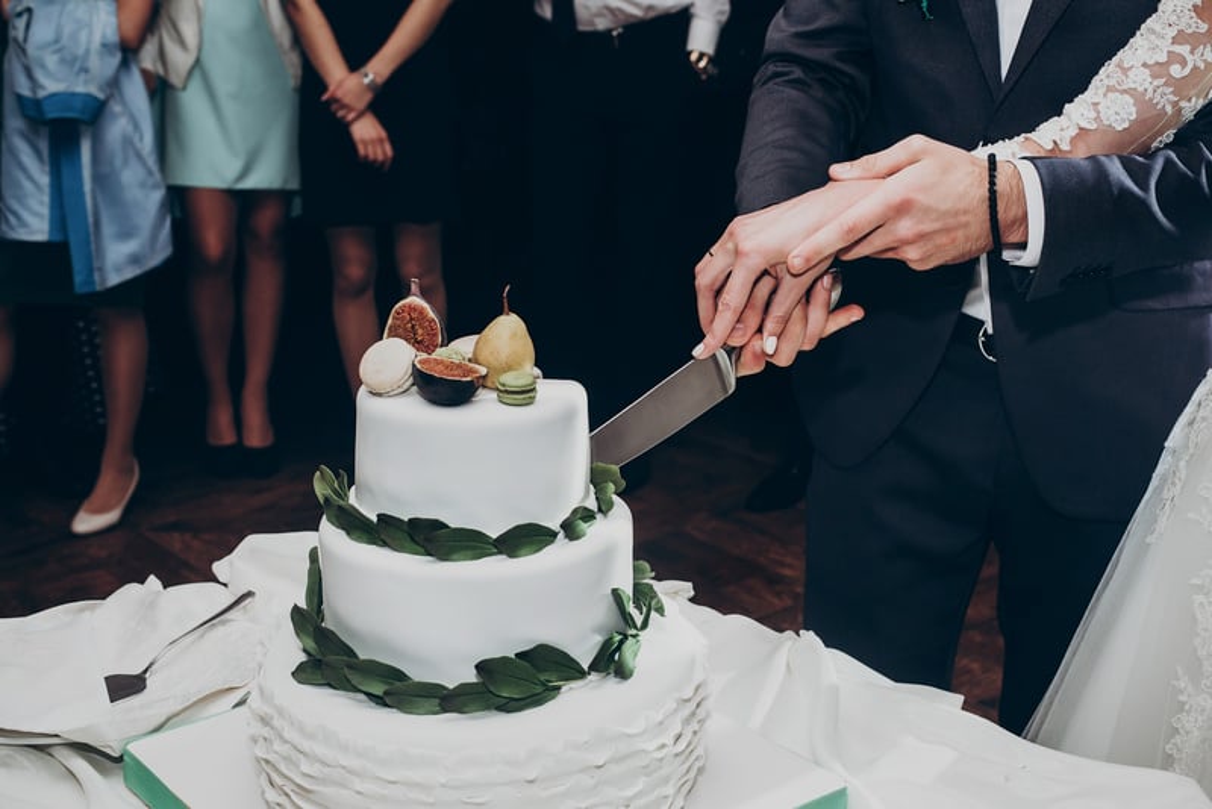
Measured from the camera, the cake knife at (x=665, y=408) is 4.8 feet away.
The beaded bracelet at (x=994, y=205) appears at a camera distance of 4.9 feet.
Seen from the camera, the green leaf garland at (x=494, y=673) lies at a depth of 4.1 feet.
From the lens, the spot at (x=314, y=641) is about 4.3 feet away.
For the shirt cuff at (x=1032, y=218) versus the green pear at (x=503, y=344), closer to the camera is the green pear.
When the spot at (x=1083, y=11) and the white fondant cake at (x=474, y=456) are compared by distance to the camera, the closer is the white fondant cake at (x=474, y=456).
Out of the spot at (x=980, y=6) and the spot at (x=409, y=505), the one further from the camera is the spot at (x=980, y=6).
